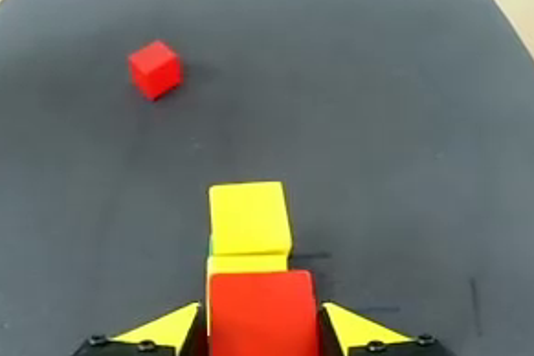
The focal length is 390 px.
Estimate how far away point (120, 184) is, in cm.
25.4
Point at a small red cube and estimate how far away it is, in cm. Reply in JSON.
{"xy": [156, 70], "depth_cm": 28.3}
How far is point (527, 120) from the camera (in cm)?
32.6
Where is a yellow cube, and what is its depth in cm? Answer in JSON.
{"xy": [250, 213], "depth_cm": 15.2}
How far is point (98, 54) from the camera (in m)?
0.327
